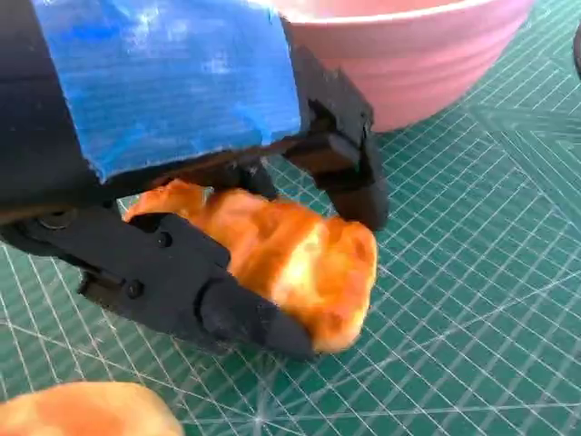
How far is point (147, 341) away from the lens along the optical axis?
16.2cm

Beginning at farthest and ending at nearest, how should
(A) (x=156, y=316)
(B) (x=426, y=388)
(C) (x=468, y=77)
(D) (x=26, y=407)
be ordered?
(C) (x=468, y=77), (B) (x=426, y=388), (D) (x=26, y=407), (A) (x=156, y=316)

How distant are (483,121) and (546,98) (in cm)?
5.3

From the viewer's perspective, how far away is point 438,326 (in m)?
0.153

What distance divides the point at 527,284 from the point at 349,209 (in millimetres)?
92

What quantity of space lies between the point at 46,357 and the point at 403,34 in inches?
8.23

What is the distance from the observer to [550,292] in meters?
0.158

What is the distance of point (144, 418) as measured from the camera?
0.373 feet

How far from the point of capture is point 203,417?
0.140 metres

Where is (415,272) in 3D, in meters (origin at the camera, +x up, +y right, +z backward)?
(-0.025, 0.061, -0.171)

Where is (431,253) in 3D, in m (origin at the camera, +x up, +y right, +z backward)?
(-0.017, 0.071, -0.177)

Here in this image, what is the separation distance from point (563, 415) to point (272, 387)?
0.108m

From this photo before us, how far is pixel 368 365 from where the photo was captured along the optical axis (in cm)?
14.6

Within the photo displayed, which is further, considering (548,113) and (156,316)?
(548,113)

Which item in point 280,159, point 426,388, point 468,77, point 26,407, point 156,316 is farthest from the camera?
point 280,159

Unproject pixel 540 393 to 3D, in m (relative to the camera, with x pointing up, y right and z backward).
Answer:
(-0.066, 0.095, -0.133)

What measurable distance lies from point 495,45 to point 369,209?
101mm

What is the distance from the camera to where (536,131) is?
0.226 meters

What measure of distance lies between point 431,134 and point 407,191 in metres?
0.056

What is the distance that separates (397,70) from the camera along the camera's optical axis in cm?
15.5

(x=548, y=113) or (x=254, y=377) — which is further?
(x=548, y=113)

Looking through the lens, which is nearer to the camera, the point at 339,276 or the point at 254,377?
the point at 339,276

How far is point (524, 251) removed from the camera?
6.79 inches
